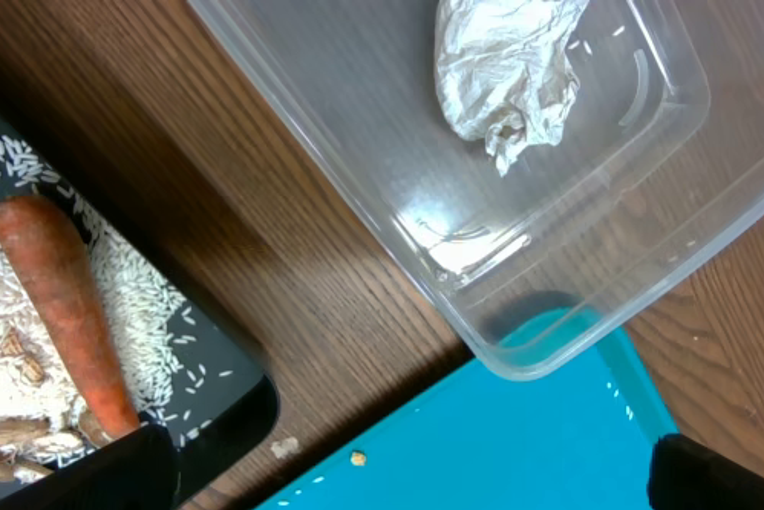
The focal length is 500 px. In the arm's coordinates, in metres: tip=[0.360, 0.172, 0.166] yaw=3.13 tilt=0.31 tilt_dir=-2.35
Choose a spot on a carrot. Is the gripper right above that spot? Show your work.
Carrot: pixel (65, 308)
Where the gripper would land: (343, 266)
Gap right in the picture ≈ -0.121 m
Gap up in the picture ≈ -0.008 m
Picture right, in the arm's axes = (cos(yaw), sin(yaw)) = (cos(3.13), sin(3.13)) = (-1.000, 0.012)
Picture up, in the arm's axes = (-sin(yaw), cos(yaw)) = (-0.012, -1.000)
Move = gap right × picture right + gap up × picture up = -0.121 × (-1.000, 0.012) + (-0.008) × (-0.012, -1.000) = (0.121, 0.007) m
Target = tip + move = (0.360, 0.172) + (0.121, 0.007) = (0.481, 0.179) m
Distance to move = √(0.121² + 0.007²) = 0.121 m
Lined up (within 0.02 m)? 0.121 ≥ 0.02, so no
